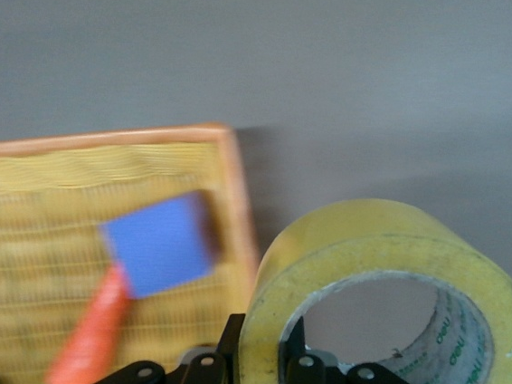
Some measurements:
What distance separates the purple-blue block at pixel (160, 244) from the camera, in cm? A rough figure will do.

Looking through the camera, the purple-blue block at pixel (160, 244) is about 25 cm away.

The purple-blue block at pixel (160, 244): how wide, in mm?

The true width of the purple-blue block at pixel (160, 244) is 66 mm.

